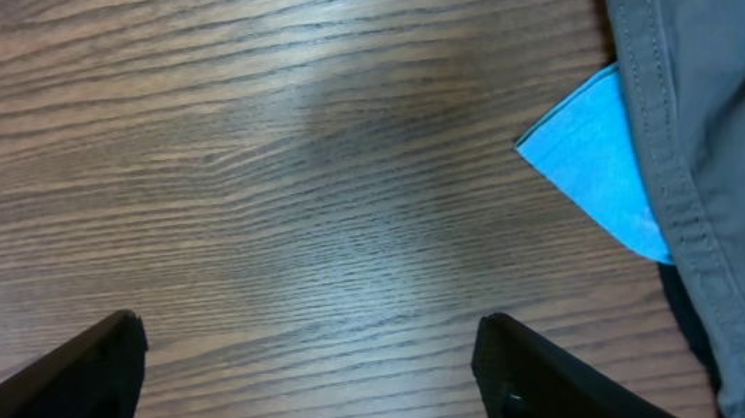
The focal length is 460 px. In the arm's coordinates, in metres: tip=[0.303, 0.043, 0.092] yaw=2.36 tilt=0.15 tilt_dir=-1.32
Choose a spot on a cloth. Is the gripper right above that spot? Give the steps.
Cloth: pixel (575, 148)
Going straight down, the gripper lands at: (342, 169)
Offset right in the image: about 0.086 m
Offset up in the image: about 0.014 m
Image right, in the arm's axes = (cos(yaw), sin(yaw)) = (cos(2.36), sin(2.36)) = (-0.710, 0.704)
Image up, in the arm's axes = (-sin(yaw), cos(yaw)) = (-0.704, -0.710)
Move = offset right * image right + offset up * image up = 0.086 * (-0.710, 0.704) + 0.014 * (-0.704, -0.710) = (-0.071, 0.051) m
Target = tip + move = (0.303, 0.043) + (-0.071, 0.051) = (0.232, 0.094) m
Distance to move = sqrt((-0.071)^2 + 0.051^2) = 0.087 m
Lined up (within 0.02 m)? 0.087 >= 0.02, so no
